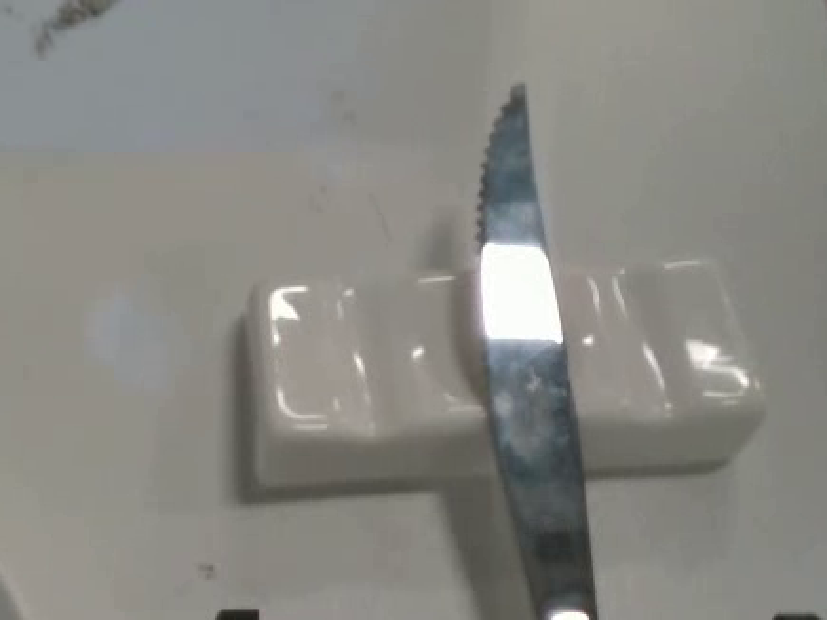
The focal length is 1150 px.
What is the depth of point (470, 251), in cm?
25.1
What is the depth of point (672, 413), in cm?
21.9
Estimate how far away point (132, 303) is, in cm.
24.1
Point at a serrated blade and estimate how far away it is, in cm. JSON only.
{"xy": [535, 432], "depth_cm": 21.4}
